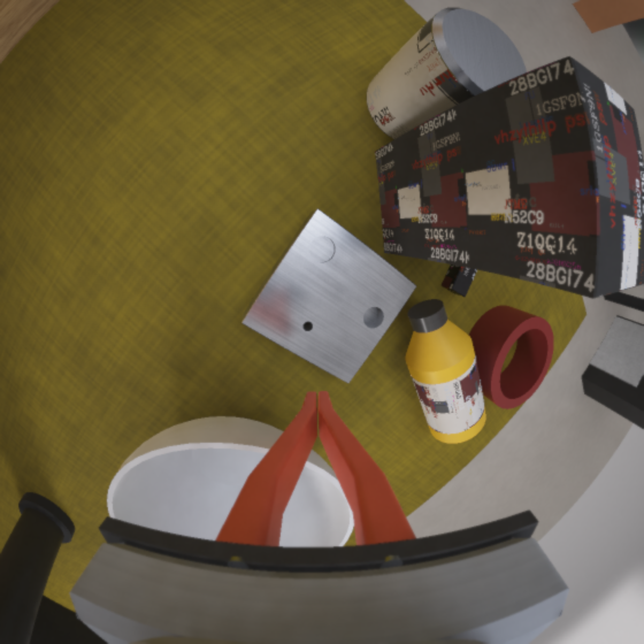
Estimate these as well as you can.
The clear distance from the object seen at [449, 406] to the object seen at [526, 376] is 0.4 cm.
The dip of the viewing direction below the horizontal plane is 69 degrees.
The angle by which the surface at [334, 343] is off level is 0 degrees.
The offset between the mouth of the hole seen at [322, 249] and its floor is 0.3 cm.
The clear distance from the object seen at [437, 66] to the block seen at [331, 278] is 9.0 cm.
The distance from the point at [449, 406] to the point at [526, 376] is 13.2 cm.
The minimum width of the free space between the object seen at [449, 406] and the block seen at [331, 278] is 0.7 cm.
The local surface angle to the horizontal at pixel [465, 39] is 0 degrees.
